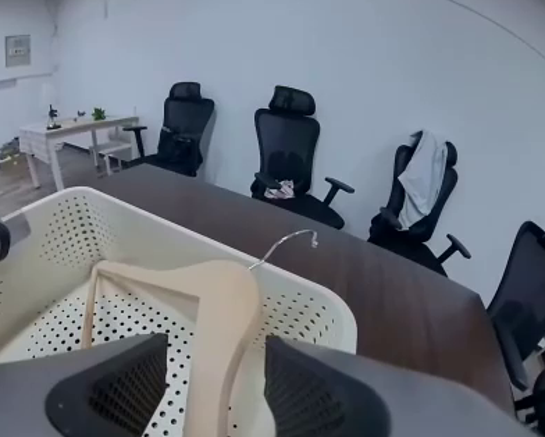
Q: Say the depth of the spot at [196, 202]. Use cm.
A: 53 cm.
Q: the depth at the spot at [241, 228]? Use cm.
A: Looks like 47 cm.
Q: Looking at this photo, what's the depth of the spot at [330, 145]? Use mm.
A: It's 1642 mm away.
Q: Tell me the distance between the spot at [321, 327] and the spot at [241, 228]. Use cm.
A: Approximately 33 cm.
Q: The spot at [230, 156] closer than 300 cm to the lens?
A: Yes
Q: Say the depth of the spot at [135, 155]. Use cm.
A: Looks like 217 cm.
